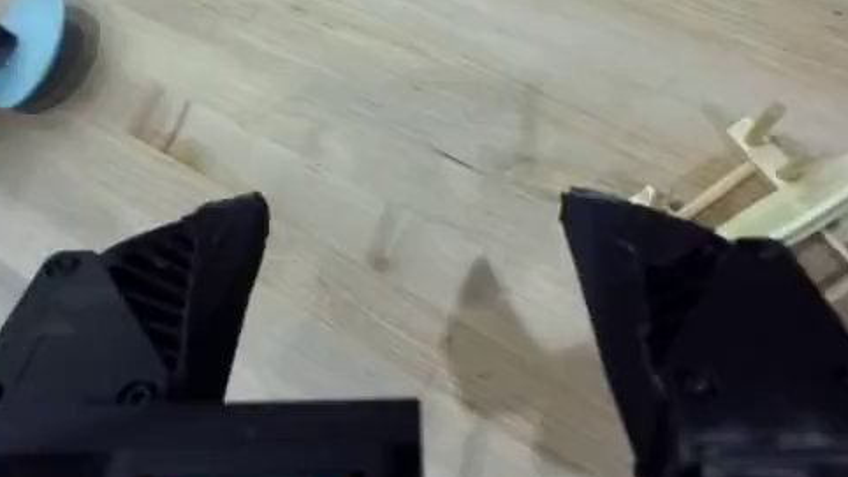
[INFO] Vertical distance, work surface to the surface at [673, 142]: 0.000m.
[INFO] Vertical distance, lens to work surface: 0.407m.
